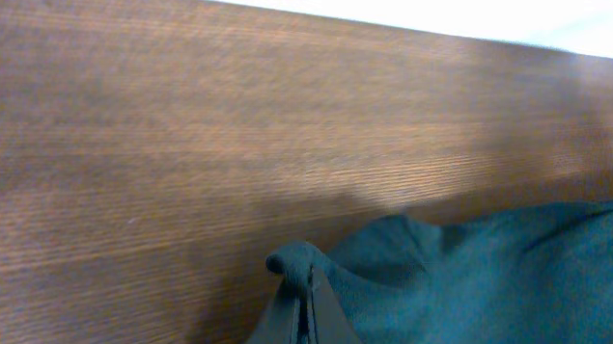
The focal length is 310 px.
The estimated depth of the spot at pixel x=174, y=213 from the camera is 16 cm.
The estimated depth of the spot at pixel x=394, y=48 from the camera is 25 cm.
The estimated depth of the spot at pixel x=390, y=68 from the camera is 25 cm.
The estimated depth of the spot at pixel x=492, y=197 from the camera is 27 cm.
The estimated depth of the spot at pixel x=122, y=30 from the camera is 17 cm.
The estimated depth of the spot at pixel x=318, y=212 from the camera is 20 cm.
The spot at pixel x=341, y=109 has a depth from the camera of 22 cm.
